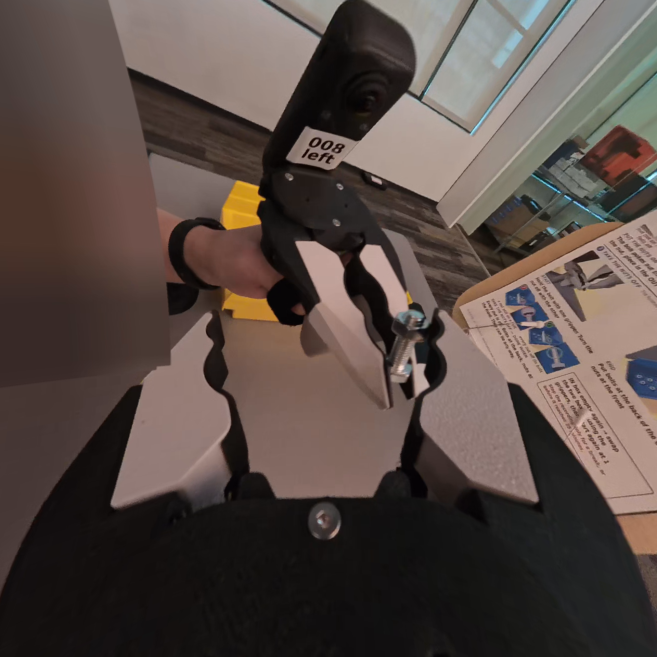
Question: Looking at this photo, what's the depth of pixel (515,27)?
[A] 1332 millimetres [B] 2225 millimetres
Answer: [B]

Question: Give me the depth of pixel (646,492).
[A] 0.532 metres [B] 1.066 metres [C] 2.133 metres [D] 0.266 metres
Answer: [D]

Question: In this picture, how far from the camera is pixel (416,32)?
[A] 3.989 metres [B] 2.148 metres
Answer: [B]

